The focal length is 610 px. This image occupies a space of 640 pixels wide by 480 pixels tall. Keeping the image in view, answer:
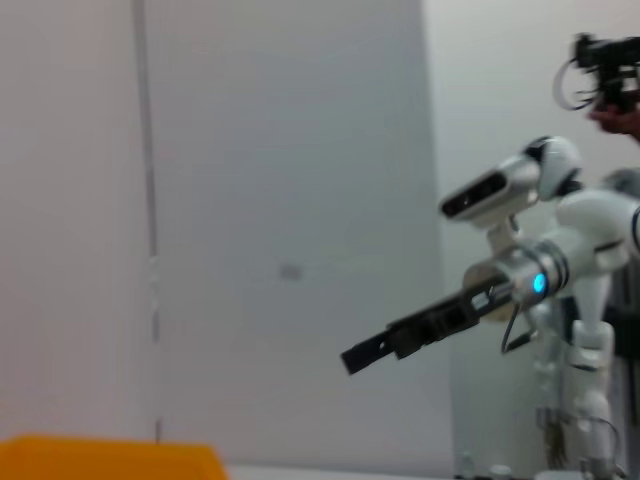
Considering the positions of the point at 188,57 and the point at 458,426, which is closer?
the point at 188,57

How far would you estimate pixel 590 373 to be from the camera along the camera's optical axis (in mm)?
1708

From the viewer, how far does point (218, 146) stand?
2.751 ft

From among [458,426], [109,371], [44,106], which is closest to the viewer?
[44,106]

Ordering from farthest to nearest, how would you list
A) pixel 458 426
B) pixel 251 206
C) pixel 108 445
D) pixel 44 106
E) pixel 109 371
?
pixel 458 426
pixel 251 206
pixel 109 371
pixel 44 106
pixel 108 445

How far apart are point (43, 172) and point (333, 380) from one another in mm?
428

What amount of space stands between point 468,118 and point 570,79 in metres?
0.397

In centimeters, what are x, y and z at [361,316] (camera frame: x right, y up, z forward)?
(6.3, -9.6, 79.3)

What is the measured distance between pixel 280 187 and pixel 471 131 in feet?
5.922

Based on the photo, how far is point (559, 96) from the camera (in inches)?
86.46

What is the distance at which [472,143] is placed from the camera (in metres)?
2.448

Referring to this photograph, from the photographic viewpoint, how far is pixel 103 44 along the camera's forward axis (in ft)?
2.549

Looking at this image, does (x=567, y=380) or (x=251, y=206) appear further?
(x=567, y=380)

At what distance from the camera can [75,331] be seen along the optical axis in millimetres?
679

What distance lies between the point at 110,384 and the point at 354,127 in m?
0.444

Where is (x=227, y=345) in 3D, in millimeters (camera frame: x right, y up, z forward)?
(-116, -140, 827)

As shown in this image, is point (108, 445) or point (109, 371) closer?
point (108, 445)

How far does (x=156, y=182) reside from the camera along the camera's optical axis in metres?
0.855

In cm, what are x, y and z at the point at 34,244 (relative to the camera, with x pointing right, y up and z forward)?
(-28.2, -0.2, 62.3)

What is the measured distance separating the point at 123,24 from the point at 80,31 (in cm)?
11.1

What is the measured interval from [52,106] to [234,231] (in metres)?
0.273

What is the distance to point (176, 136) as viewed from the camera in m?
0.851

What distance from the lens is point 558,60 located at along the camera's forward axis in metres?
2.393
